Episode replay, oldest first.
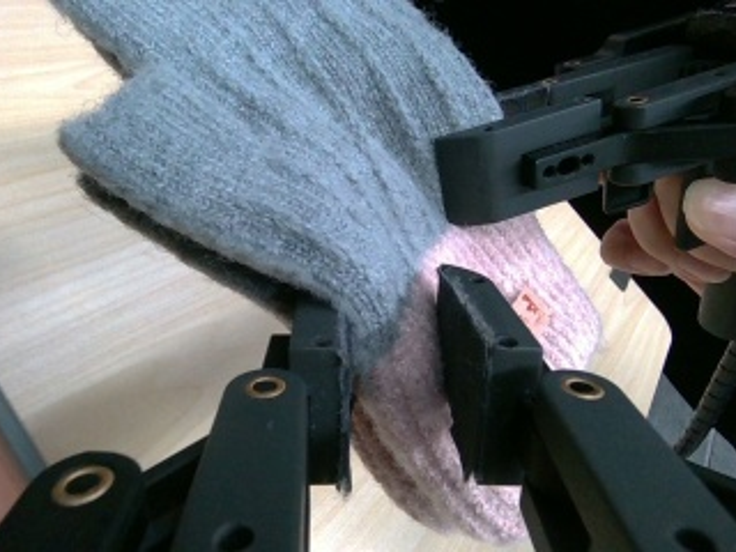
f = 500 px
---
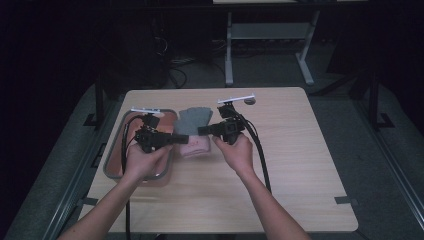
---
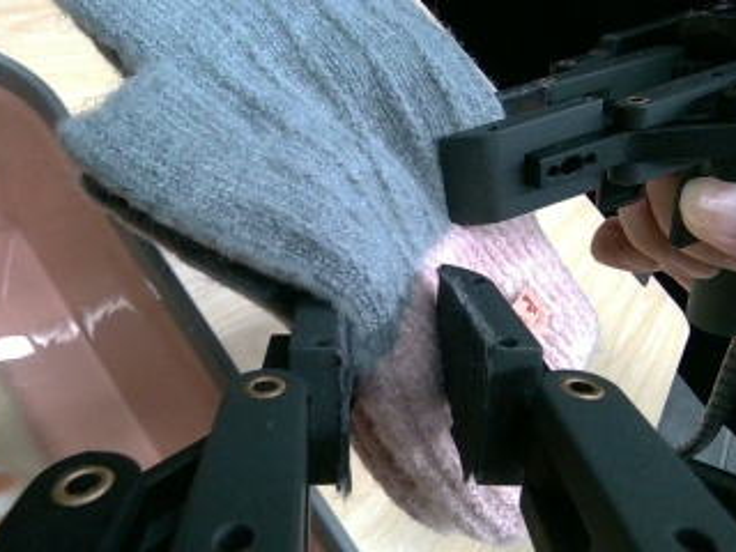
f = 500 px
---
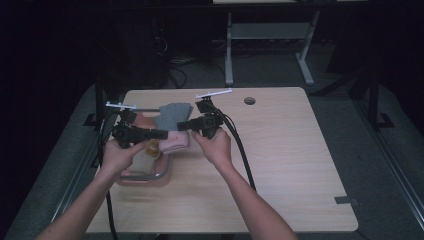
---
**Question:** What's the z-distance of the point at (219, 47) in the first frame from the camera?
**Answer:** approx. 9.0 centimeters

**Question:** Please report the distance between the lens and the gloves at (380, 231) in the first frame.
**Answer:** approx. 9.5 centimeters

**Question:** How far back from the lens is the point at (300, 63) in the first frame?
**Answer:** approx. 9.9 centimeters

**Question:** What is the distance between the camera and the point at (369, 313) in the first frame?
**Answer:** approx. 8.8 centimeters

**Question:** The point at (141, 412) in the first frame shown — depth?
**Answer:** approx. 21.3 centimeters

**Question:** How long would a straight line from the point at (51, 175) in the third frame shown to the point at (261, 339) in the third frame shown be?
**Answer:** approx. 13.1 centimeters

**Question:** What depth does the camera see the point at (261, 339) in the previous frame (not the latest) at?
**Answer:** approx. 27.4 centimeters

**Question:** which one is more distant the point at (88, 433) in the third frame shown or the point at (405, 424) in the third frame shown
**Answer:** the point at (88, 433) in the third frame shown

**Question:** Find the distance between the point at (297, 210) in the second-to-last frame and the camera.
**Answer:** approx. 8.6 centimeters

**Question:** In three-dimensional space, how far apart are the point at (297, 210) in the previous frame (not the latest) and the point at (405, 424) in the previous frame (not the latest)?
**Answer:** approx. 4.3 centimeters

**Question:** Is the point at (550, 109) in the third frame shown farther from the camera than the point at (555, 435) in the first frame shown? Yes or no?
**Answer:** yes

